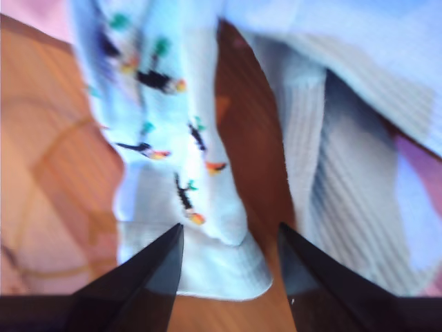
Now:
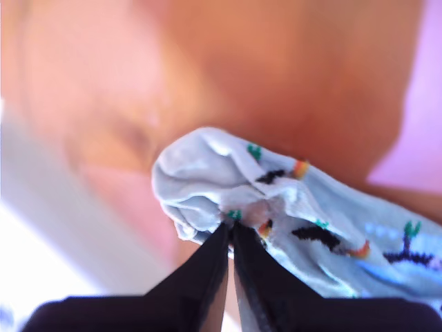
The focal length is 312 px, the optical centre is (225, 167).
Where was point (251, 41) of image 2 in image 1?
[104, 203]
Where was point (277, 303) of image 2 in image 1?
on the gripper
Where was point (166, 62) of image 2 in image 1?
[53, 206]
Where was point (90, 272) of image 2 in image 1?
out of view
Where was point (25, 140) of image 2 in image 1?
out of view
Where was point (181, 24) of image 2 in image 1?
[66, 186]
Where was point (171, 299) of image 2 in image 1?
on the gripper
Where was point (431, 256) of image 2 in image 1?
out of view
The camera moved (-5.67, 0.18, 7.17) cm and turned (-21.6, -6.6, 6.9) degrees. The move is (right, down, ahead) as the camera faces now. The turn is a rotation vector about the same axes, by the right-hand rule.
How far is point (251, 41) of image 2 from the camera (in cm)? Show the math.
In image 1: (104, 203)
Lens distortion: small
Corrected for the turn = (104, 203) rotated by (21.6, 6.6, -6.9) degrees = (140, 97)
Shift in x = 140 − 251 = -111 px
Pixels from centre = 140 − 225 = -85 px
Depth = (focal length × move right − pixels from centre × move ahead) ÷ shift = (312 × (-5.67) − (-85) × 7.17) ÷ (-111) = (-1769.04 − (-609.45)) ÷ (-111) = -1159.59 ÷ (-111) = 10.4 cm
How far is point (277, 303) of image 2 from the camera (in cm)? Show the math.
In image 1: it moves with the camera, so can't triangulate
Estimated depth ≈ 6.2 cm
